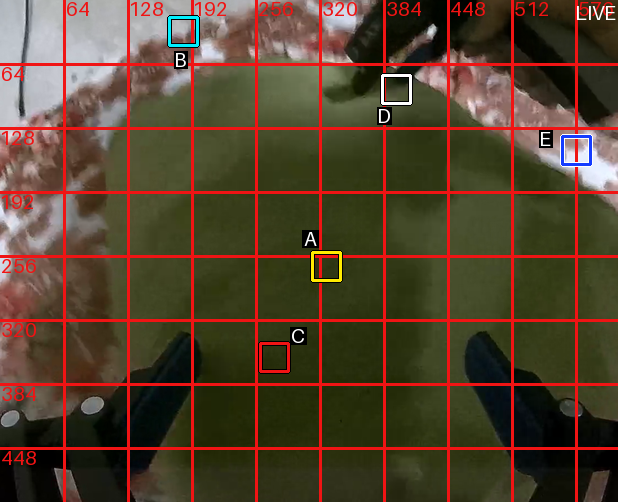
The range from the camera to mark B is 528 mm.
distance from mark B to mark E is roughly 683 mm
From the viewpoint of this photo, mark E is 294 mm away.
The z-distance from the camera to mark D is 272 mm.
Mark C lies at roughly 149 mm from the camera.
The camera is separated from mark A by 172 mm.
